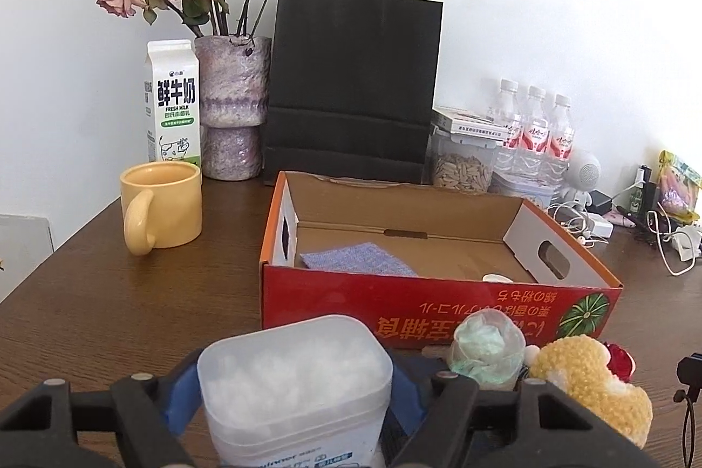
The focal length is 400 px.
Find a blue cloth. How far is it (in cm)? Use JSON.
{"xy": [355, 259], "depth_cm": 42.8}
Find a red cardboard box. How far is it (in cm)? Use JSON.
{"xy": [434, 297], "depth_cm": 28.7}
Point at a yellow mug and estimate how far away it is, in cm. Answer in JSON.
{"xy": [161, 208], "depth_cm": 41.6}
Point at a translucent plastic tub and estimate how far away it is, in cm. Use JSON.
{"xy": [296, 394], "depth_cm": 11.5}
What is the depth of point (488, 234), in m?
0.51
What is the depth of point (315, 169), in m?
0.64
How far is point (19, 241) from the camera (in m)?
0.89
